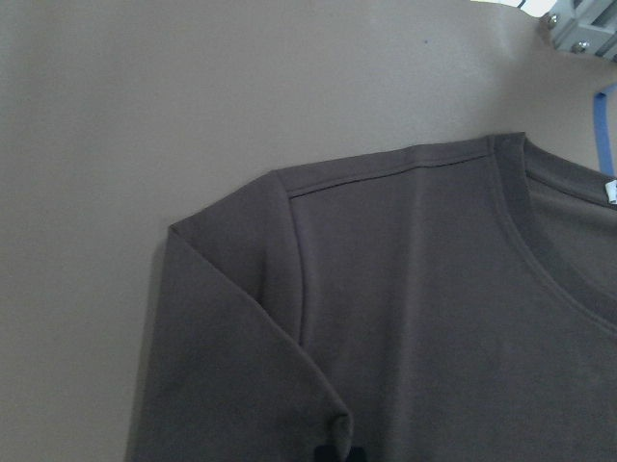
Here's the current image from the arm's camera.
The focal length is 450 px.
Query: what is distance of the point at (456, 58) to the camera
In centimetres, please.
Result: 29.5 centimetres.
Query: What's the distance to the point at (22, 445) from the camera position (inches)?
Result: It's 7.3 inches away.
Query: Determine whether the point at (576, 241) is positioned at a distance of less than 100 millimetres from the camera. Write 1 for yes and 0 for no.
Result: 0
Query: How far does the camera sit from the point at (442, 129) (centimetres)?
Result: Roughly 27.3 centimetres.
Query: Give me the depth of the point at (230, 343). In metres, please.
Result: It's roughly 0.204 metres from the lens.
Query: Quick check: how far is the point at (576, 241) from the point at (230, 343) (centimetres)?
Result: I get 20.5 centimetres.
